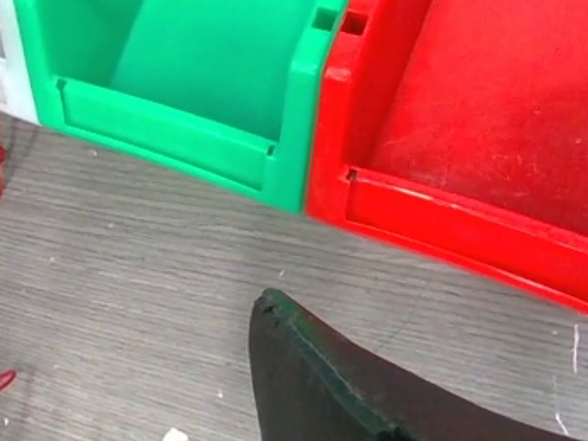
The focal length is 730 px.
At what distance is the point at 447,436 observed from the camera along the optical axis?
79 mm

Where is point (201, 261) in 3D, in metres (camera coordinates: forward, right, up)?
(0.311, -0.040, -0.018)

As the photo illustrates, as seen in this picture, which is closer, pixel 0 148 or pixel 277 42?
pixel 277 42

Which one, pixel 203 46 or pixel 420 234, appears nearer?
pixel 420 234

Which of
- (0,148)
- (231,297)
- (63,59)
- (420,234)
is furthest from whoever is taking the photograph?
(0,148)

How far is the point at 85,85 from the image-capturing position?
283 millimetres

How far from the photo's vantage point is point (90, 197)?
1.067 ft

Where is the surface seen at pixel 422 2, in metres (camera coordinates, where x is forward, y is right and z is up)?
(0.287, 0.045, 0.081)

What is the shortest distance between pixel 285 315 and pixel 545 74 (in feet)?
0.667

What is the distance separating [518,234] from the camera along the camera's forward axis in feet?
0.807

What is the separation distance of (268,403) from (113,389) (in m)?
0.198

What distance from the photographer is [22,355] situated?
12.65 inches

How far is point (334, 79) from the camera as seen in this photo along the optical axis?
0.750ft

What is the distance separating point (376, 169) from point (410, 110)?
26 mm

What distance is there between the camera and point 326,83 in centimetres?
23.0

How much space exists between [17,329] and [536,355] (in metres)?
0.215

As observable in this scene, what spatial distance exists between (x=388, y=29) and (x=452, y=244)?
0.074 metres

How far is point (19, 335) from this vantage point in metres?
0.323

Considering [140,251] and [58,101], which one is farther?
[140,251]

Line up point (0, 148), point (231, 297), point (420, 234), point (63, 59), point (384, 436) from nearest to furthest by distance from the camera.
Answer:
point (384, 436)
point (420, 234)
point (63, 59)
point (231, 297)
point (0, 148)

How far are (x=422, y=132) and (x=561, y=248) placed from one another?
77 millimetres

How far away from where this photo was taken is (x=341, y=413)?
3.60 inches

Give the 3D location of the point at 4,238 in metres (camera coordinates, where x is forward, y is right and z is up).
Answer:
(0.331, -0.138, -0.009)
